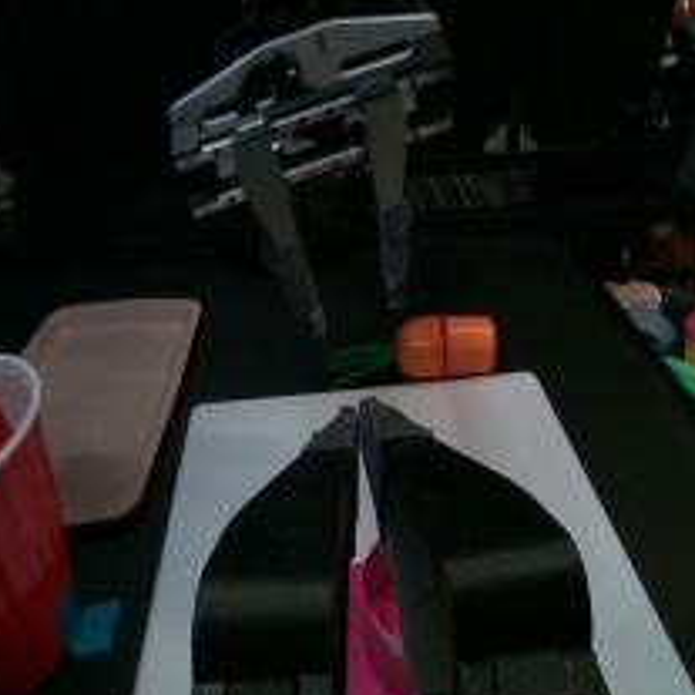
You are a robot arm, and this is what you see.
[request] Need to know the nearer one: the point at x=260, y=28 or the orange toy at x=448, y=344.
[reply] point at x=260, y=28
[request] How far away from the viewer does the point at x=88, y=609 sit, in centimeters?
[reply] 29.1
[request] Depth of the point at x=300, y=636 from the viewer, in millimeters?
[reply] 70
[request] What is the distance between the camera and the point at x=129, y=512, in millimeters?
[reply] 328
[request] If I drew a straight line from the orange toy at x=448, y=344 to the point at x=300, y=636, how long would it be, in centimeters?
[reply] 34.6
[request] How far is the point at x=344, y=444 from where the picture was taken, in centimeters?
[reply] 11.5
